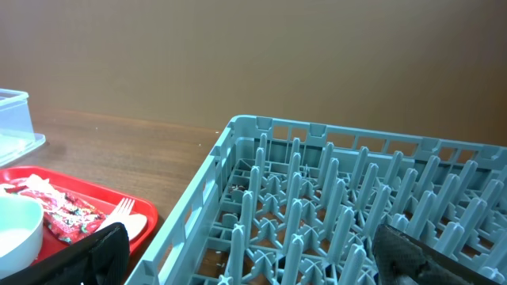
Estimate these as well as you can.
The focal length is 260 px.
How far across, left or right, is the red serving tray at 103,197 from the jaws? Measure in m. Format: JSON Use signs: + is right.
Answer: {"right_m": -0.219}
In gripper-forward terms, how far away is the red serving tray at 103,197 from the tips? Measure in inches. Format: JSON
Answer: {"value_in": 9.3}
